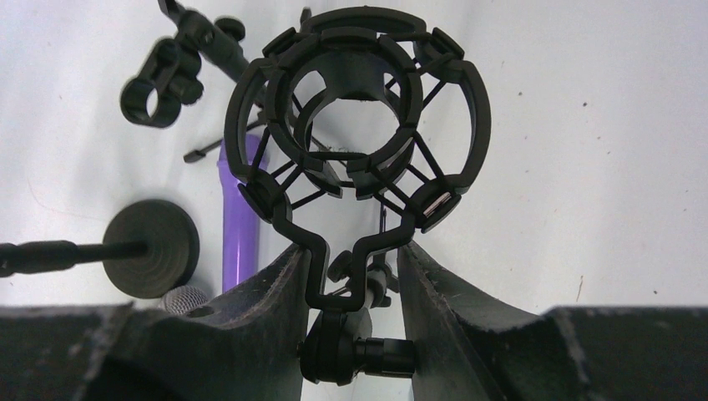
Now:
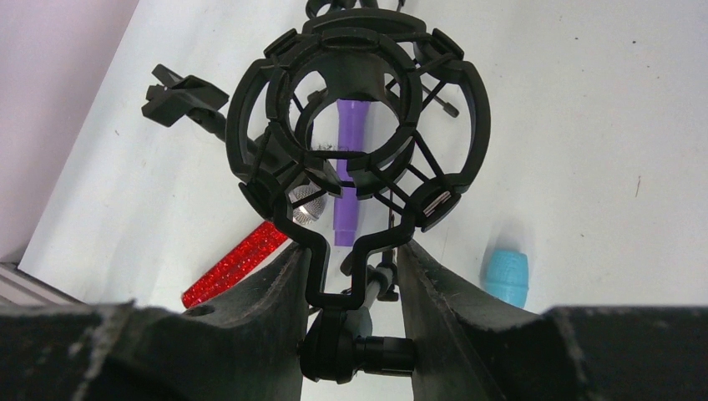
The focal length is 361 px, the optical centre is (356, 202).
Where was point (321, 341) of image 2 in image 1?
on the gripper
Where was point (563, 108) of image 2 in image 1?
[502, 185]
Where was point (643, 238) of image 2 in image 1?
hidden
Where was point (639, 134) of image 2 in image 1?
[584, 223]
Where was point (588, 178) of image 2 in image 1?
[526, 276]
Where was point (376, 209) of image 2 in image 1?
hidden
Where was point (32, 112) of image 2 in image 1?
out of view
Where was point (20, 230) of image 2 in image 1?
out of view
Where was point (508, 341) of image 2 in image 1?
on the gripper
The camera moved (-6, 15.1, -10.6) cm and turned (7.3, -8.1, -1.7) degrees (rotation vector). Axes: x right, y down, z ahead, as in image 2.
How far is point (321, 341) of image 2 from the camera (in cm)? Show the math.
Same point in image 1: it moves with the camera, so can't triangulate
Estimated depth ≈ 10.8 cm
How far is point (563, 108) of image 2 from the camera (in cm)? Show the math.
Same point in image 1: (502, 185)
Lens distortion: small
Corrected for the turn = (502, 185) rotated by (-7.3, 8.1, 1.7) degrees = (566, 237)
Parallax in y = 237 − 108 = 129 px
Pixels from centre = 237 − 202 = 35 px
Depth = (focal length × move down − pixels from centre × move ahead) ÷ parallax = (361 × 15.1 − 35 × (-10.6)) ÷ 129 = (5451.1 − (-371)) ÷ 129 = 5822.1 ÷ 129 = 45.1 cm
